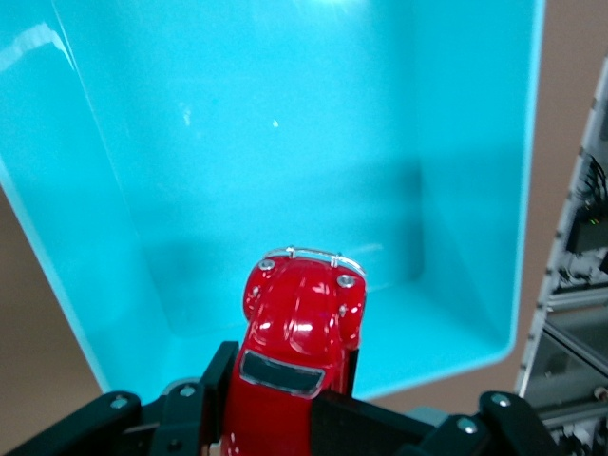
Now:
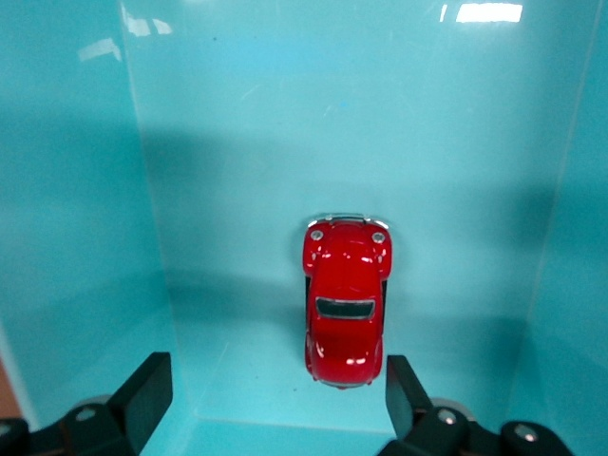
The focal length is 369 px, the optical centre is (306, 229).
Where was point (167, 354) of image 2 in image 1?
on the gripper
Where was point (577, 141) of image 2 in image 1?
[413, 20]
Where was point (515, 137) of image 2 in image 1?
[375, 24]
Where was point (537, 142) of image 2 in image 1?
[389, 25]
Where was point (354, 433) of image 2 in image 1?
hidden
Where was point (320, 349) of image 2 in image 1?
moved
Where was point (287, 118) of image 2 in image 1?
[207, 32]
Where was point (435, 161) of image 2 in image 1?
[326, 51]
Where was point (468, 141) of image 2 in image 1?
[345, 31]
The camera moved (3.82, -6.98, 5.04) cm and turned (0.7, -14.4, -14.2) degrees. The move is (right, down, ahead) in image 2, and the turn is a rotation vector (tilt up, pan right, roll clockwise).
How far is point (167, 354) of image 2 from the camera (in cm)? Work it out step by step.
Same point in image 1: it moves with the camera, so can't triangulate
Estimated depth ≈ 14.7 cm
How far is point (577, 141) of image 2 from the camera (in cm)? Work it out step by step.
Same point in image 1: (413, 20)
Lens distortion: small
With the camera's turn undone = (413, 20) rotated by (-0.7, 14.4, 14.2) degrees = (579, 47)
Disparity in y = 47 - 141 = -94 px
Pixels from centre = 47 - 229 = -182 px
Depth = (focal length × move down - pixels from centre × move ahead) / disparity = (369 × (-6.98) - (-182) × 5.04) / (-94) = (-2575.62 - (-917.28)) / (-94) = -1658.34 / (-94) = 17.6 cm
